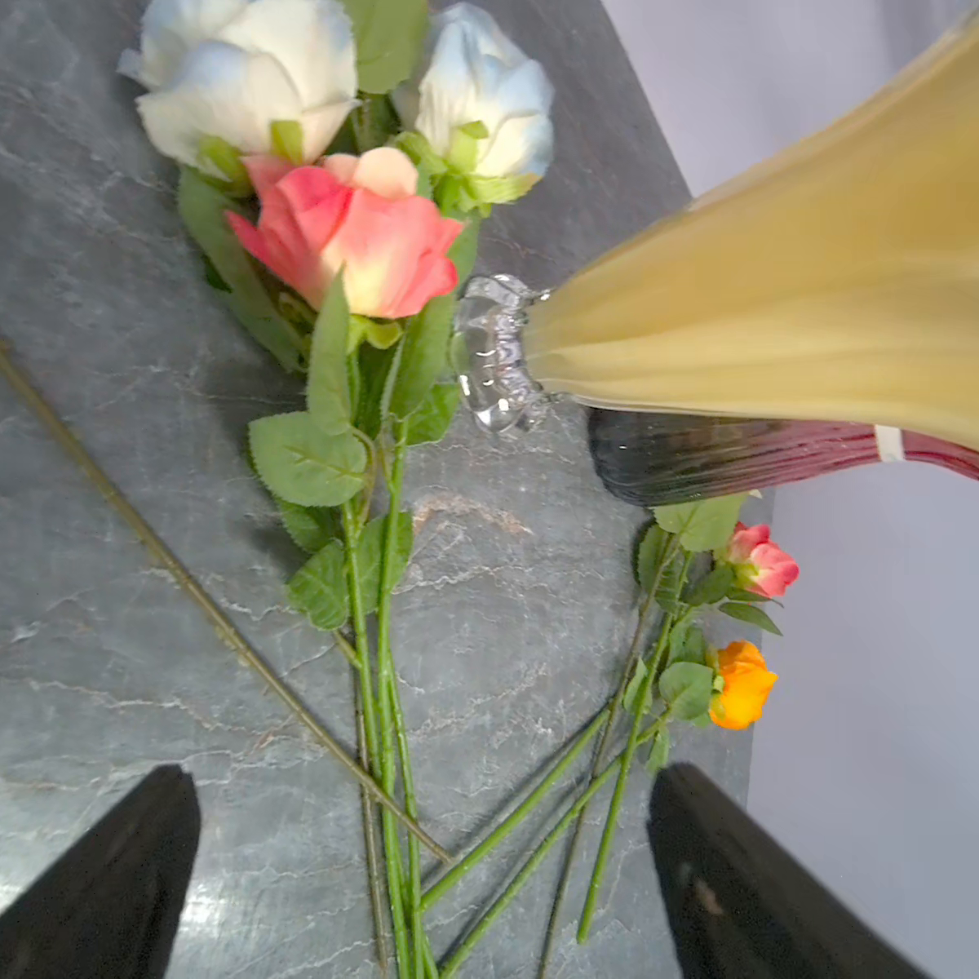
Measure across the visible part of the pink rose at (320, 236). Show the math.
True span ≈ 8.2 cm
Opposite edges: (242, 242), (461, 228)
Span in the image = √((461 - 242)² + (242 - 228)²) = 219 px
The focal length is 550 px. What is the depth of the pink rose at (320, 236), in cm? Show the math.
Depth = focal length · true span / span in the image = 550 · 8.2 / 219 = 20.6 cm
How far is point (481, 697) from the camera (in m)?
0.314
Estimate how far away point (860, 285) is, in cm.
17.0
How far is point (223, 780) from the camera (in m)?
0.209
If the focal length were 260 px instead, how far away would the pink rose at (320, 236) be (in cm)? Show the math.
Depth = focal length · true span / span in the image = 260 · 8.2 / 219 = 9.7 cm
